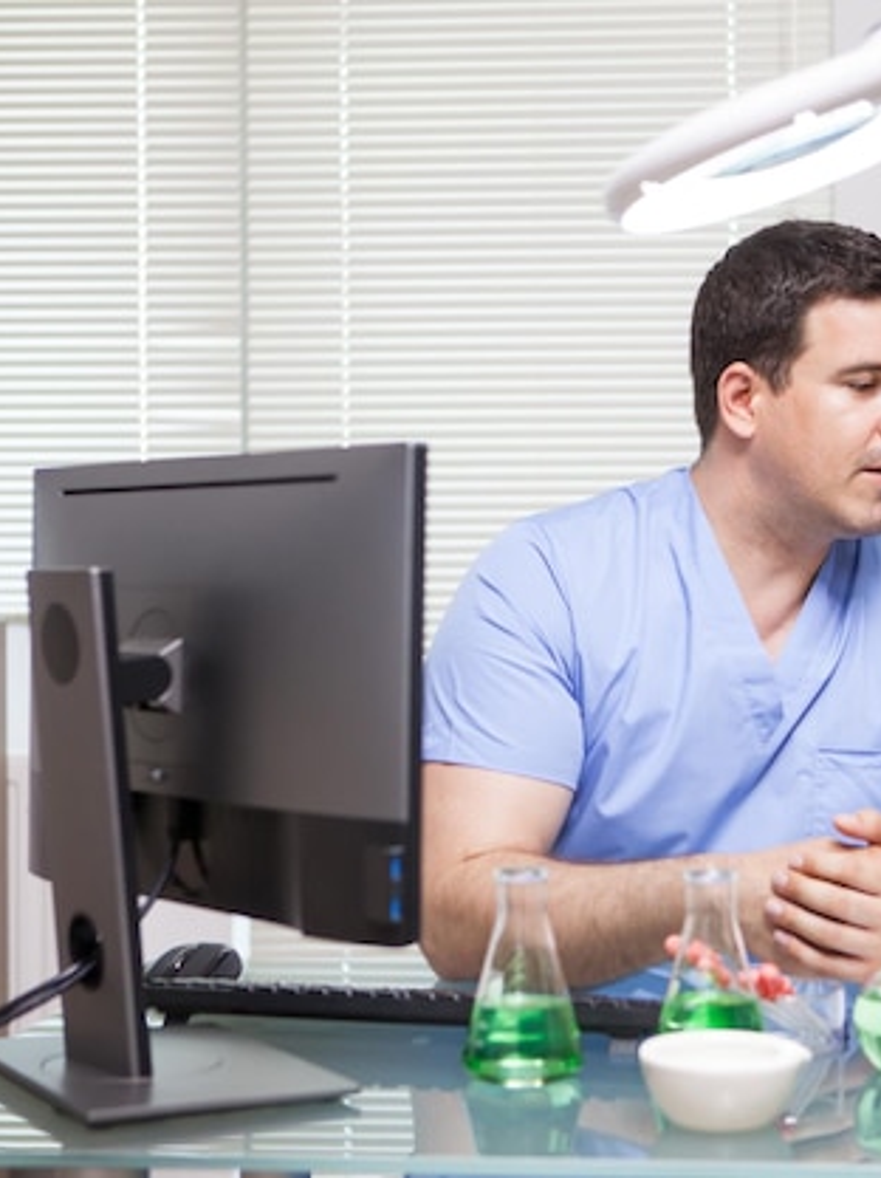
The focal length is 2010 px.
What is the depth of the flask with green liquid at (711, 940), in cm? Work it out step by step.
Opposite edges: (708, 866), (711, 1029)
Physical size ≈ 11.3 cm
Size in the image = sqrt((711 - 708)^2 + (1029 - 866)^2) = 163 px
Depth = focal length * physical size / size in the image = 2010 * 11.3 / 163 = 139.3 cm
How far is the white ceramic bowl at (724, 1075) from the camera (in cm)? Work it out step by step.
Opposite edges: (638, 1062), (809, 1062)
Physical size ≈ 11.0 cm
Size in the image = 809 - 638 = 171 px
Depth = focal length * physical size / size in the image = 2010 * 11.0 / 171 = 129.3 cm
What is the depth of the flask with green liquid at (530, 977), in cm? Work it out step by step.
Opposite edges: (523, 866), (523, 1088)
Physical size ≈ 15.4 cm
Size in the image = 1088 - 866 = 222 px
Depth = focal length * physical size / size in the image = 2010 * 15.4 / 222 = 139.4 cm
